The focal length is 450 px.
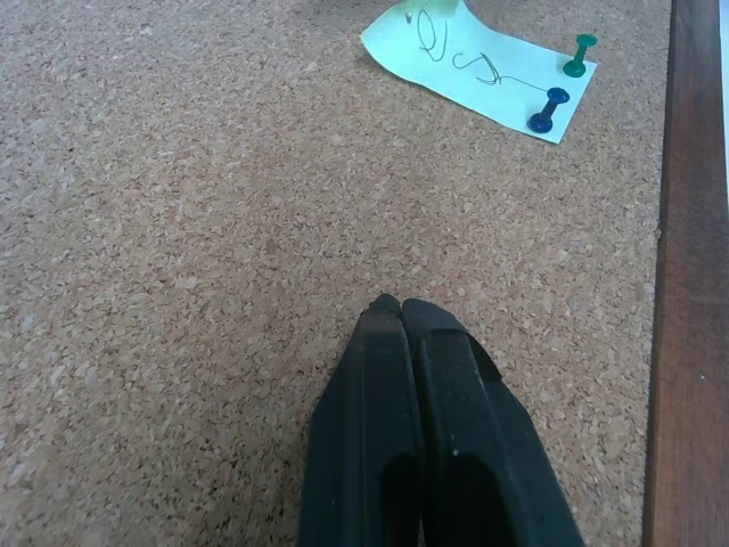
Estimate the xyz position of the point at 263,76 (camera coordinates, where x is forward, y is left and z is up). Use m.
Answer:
(0.149, 0.033, 0.067)

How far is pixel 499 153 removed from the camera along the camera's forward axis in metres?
0.139

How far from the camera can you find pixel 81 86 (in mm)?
141

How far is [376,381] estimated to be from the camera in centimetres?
6.6

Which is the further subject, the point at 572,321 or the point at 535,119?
the point at 535,119

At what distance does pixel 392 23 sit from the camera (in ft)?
0.538

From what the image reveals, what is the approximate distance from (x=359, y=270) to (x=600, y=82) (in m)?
0.122

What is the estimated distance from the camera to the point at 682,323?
0.361 feet

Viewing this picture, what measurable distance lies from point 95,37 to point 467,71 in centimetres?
13.0

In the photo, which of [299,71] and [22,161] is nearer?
[22,161]

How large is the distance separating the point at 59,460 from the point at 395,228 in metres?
0.090

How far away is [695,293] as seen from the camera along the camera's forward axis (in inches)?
4.52

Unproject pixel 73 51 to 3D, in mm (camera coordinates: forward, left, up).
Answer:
(149, 98, 76)

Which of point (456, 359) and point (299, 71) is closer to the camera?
point (456, 359)

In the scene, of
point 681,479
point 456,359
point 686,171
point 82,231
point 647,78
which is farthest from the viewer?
point 647,78

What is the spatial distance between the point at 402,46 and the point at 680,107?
10.0cm

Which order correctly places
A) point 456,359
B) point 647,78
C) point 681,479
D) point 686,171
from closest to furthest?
point 456,359, point 681,479, point 686,171, point 647,78

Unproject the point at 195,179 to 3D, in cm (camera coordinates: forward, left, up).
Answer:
(12.4, 4.7, 2.7)

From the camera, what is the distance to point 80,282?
4.15 inches

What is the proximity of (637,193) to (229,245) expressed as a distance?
0.119 m

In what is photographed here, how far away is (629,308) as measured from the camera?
0.113m

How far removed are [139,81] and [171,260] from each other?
0.072 metres

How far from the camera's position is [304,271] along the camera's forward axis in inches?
4.39
